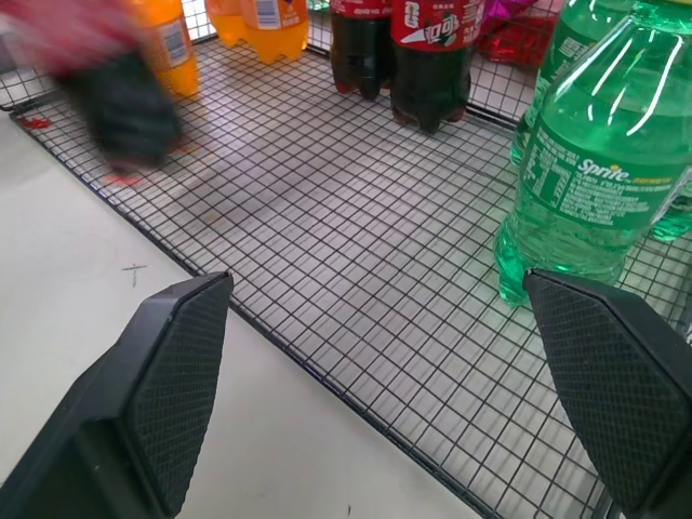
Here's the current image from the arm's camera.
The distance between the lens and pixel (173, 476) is 6.8 centimeters.
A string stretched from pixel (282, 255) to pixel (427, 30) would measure 17.3 centimeters.
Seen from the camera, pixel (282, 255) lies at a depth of 26.4 centimeters.
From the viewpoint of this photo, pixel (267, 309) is 23.9 centimeters away.
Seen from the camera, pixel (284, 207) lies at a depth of 29.2 centimeters.
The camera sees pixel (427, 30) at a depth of 27.6 centimeters.
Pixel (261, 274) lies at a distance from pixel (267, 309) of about 2.6 centimeters.
